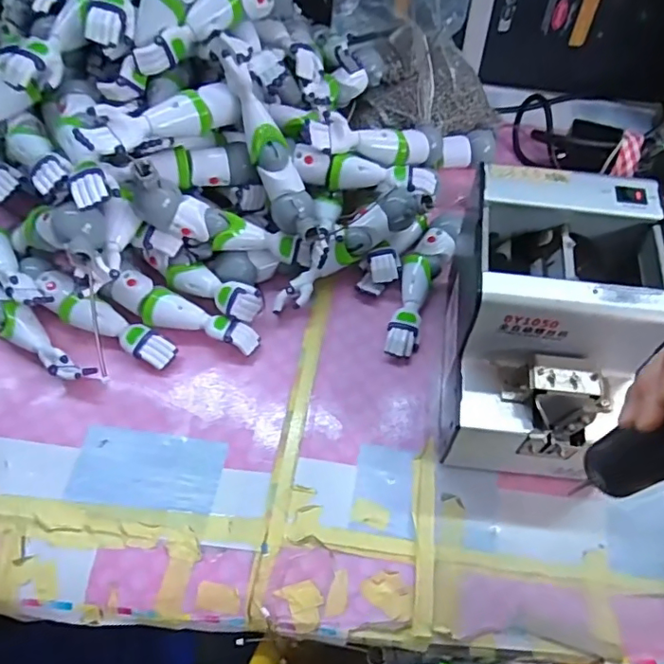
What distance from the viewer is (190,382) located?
0.46m

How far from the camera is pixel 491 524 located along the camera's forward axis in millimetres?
389

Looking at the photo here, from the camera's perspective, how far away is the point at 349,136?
18.98 inches

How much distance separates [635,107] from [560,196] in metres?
0.37

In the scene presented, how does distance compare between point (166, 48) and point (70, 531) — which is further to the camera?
point (166, 48)

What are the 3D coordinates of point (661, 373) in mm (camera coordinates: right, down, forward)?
(147, 19, 231)

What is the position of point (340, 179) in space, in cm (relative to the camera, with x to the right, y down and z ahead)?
(0.9, -13.2, 48.7)

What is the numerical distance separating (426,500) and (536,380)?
0.420 ft

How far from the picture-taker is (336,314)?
483mm

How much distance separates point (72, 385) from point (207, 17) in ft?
1.00

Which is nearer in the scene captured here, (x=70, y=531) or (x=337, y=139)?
(x=70, y=531)

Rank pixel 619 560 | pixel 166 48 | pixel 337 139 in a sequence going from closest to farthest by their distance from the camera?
pixel 619 560, pixel 166 48, pixel 337 139

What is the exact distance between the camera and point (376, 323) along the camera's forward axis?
0.48 m

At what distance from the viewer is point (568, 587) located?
36.7 cm

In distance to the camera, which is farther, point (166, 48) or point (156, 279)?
point (156, 279)

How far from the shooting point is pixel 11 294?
44.2 centimetres

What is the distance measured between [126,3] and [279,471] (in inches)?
14.37

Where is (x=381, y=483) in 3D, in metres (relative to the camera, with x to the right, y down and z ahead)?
(0.039, 0.117, 0.409)

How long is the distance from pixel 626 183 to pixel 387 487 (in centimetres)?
27.5

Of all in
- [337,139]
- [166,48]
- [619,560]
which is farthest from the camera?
[337,139]

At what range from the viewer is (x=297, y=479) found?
40.6cm

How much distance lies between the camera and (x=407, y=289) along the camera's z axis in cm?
47.6

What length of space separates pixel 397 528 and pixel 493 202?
24.1cm
